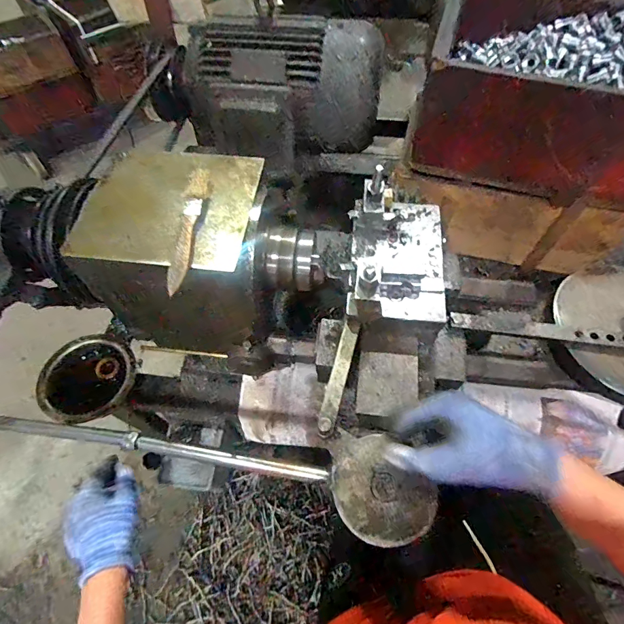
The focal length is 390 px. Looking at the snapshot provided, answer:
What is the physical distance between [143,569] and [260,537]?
34.0cm

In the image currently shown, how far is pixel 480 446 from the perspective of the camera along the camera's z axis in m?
0.302

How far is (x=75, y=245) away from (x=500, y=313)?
1.725 ft

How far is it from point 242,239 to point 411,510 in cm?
30.6

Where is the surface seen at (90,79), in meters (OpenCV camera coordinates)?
(-0.988, -1.033, 1.742)

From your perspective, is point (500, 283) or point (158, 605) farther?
point (158, 605)

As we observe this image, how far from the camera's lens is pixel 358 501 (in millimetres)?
376

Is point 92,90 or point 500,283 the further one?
point 92,90

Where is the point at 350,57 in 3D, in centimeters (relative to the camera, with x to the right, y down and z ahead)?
(5.5, -36.7, 56.4)

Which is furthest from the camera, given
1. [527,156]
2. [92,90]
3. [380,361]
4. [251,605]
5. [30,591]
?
[92,90]

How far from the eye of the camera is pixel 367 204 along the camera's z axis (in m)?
0.478

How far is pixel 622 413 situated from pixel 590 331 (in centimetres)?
17.0

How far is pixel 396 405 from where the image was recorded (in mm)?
432

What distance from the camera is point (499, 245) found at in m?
0.670

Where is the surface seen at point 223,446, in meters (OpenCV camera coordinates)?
(-0.144, 0.219, 0.637)

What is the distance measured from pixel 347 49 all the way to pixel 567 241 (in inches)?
17.60

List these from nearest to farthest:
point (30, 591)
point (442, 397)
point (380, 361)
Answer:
point (442, 397) < point (380, 361) < point (30, 591)

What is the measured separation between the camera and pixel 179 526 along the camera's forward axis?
113.2 centimetres

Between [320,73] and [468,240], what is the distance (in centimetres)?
36.0

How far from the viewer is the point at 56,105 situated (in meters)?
1.699

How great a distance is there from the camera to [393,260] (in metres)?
0.480

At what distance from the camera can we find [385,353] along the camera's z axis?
0.461 m

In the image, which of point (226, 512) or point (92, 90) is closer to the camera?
point (226, 512)
